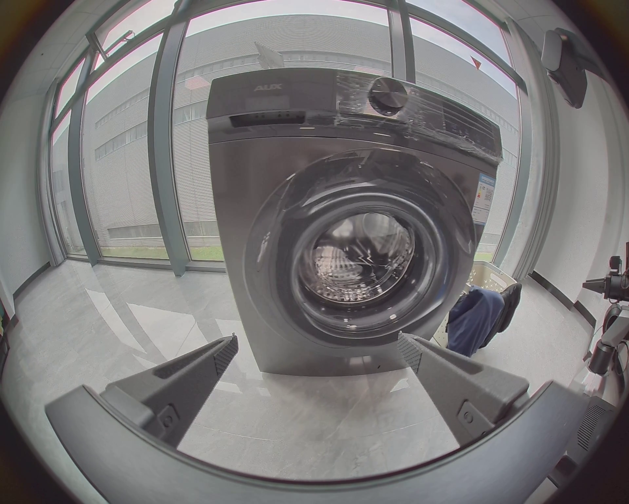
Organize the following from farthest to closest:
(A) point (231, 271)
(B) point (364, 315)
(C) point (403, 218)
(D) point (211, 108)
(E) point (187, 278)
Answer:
(E) point (187, 278) → (B) point (364, 315) → (A) point (231, 271) → (C) point (403, 218) → (D) point (211, 108)

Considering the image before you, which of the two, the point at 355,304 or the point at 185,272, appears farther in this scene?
the point at 185,272

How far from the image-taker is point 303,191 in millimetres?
247

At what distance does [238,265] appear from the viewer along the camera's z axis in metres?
0.330

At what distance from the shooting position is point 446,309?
1.138 ft

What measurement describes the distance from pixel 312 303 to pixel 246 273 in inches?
7.19

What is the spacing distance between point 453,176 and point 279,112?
31.9cm

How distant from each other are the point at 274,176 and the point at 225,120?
124 millimetres

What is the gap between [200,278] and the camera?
106.7 cm

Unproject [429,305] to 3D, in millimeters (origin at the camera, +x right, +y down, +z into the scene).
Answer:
(276, 130, 350)

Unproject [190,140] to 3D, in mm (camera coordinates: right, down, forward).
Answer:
(-784, -701, 810)

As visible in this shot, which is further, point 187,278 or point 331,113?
point 187,278

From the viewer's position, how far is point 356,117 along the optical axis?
20.8 cm

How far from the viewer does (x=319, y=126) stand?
0.219m

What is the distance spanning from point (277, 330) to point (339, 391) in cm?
37.7

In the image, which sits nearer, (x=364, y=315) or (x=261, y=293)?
(x=261, y=293)

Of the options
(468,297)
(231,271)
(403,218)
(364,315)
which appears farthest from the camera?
(468,297)

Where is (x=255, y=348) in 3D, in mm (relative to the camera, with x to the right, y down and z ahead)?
(-178, 293, 460)

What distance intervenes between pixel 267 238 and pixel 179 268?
1195mm

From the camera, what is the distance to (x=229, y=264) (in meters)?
0.331

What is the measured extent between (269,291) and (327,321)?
6.86 inches

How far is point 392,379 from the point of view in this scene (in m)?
0.522

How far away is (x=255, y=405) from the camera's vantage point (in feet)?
1.419
